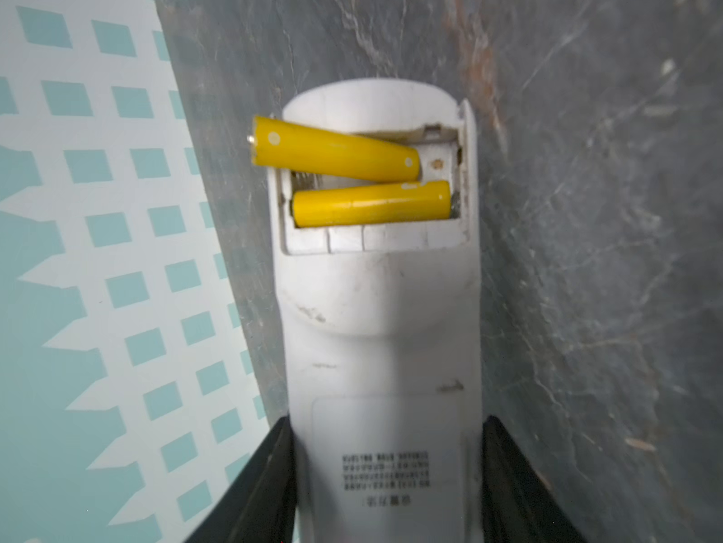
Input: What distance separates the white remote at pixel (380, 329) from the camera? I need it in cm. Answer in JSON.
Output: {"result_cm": 7.9}
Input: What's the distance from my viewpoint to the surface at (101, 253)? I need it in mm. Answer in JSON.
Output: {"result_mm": 336}
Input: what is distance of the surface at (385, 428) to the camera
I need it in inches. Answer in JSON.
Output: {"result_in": 3.3}
